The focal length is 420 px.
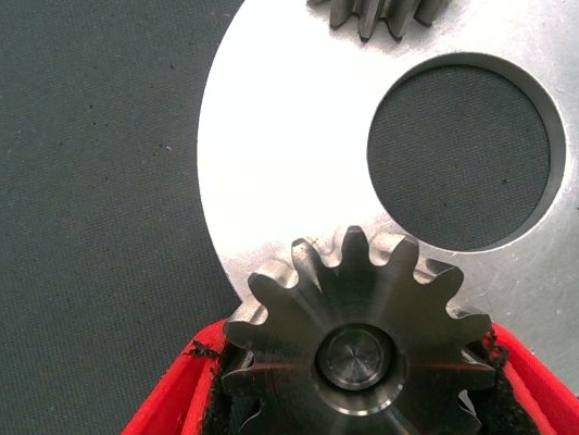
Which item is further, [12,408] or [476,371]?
[12,408]

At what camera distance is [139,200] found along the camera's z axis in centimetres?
11.9

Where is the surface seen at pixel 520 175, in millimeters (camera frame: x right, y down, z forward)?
(64, -12, 112)

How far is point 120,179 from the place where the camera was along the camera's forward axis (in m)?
0.120

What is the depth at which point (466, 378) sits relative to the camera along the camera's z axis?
72 mm

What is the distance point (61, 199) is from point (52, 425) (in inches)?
2.53

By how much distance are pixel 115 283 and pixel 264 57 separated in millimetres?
75

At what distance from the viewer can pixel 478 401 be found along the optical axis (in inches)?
3.05

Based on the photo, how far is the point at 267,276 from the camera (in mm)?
72

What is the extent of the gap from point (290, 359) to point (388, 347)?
1.8 centimetres

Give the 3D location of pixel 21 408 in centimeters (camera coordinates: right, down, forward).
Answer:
(-7.6, 5.4, 12.2)

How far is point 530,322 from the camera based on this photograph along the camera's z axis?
107 mm

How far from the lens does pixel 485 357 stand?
0.074m

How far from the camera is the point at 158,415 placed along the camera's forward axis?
6.5cm

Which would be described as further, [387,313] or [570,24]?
[570,24]

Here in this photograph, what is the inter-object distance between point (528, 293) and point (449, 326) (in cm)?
5.1

